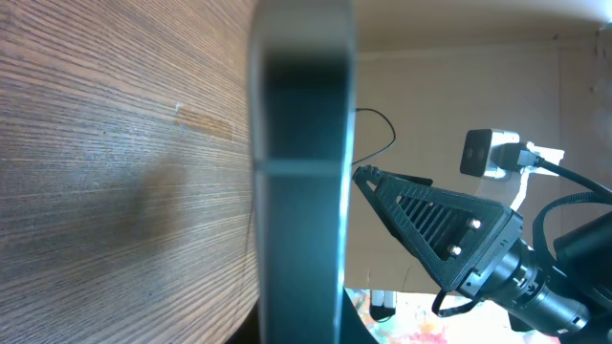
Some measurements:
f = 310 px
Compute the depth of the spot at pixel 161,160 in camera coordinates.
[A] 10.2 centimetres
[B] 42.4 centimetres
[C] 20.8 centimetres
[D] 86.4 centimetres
[C]
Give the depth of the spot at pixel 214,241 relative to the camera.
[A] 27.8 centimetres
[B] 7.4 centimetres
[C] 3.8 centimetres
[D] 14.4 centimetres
[A]
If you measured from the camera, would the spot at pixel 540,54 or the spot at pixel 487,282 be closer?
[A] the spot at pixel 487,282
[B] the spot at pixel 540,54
[A]
